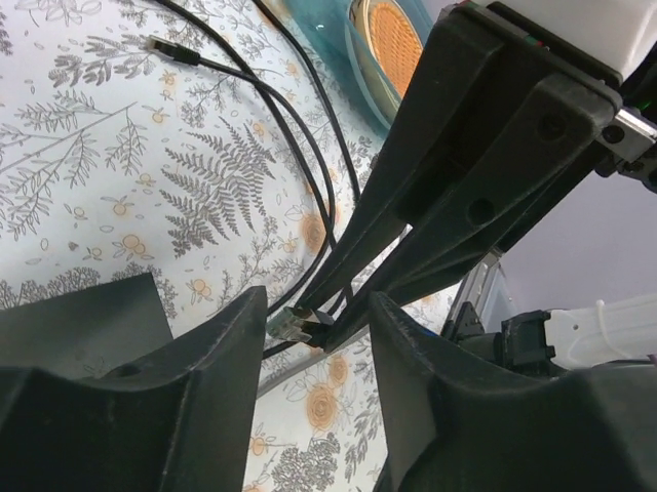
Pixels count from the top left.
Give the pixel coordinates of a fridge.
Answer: Not in frame
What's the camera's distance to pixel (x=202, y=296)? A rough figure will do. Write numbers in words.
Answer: Thirty-one centimetres
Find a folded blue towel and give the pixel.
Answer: Not in view
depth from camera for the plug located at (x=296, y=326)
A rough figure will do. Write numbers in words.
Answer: Fifteen centimetres
